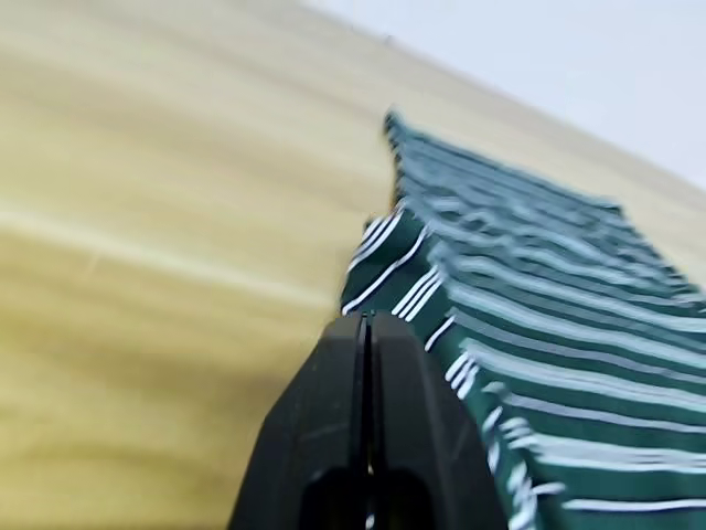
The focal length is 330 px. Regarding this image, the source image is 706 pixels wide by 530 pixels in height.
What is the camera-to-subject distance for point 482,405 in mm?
141

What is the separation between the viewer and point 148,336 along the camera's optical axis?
115 mm

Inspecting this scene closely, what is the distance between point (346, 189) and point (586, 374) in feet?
0.60

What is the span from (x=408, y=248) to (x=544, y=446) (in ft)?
0.38

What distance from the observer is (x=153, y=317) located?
120mm

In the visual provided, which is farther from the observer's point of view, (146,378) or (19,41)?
(19,41)

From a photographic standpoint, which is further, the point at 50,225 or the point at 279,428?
the point at 50,225

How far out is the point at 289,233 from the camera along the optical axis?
0.18 metres

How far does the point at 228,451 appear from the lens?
100 millimetres

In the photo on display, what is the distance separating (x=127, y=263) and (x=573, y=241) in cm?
32.5

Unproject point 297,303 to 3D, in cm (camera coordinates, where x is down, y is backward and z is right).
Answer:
(0.8, -14.8, -2.7)

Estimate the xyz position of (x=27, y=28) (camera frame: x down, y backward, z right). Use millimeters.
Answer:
(-184, -228, -238)

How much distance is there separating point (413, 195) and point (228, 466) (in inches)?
8.27

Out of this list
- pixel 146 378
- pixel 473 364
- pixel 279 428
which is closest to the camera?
pixel 279 428

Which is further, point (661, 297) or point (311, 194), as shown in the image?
point (661, 297)

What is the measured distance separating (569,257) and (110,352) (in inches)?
11.89

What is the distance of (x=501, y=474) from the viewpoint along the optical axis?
12.4cm

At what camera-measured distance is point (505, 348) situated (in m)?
0.17

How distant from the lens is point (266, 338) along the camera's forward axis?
0.13 metres

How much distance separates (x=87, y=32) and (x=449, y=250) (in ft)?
1.06

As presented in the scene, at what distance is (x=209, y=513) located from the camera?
0.09 metres

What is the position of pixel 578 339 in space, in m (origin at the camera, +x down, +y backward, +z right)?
(0.032, -0.196, 0.129)

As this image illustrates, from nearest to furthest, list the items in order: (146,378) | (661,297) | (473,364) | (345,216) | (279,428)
(279,428) → (146,378) → (473,364) → (345,216) → (661,297)
